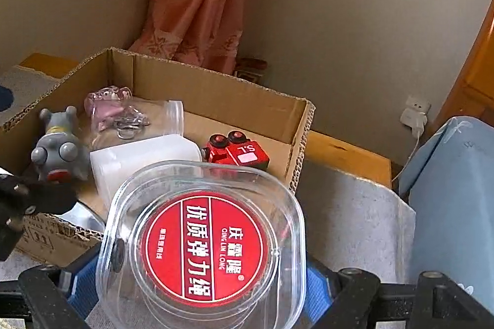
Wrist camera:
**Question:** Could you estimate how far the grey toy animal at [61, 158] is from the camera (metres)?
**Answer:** 0.311 m

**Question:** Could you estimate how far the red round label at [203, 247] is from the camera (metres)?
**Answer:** 0.111 m

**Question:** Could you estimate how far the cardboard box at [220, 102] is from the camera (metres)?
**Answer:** 0.424 m

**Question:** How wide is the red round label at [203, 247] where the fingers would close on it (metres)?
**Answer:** 0.038 m

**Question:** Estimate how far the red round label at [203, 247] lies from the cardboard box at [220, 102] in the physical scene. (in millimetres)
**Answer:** 329 mm

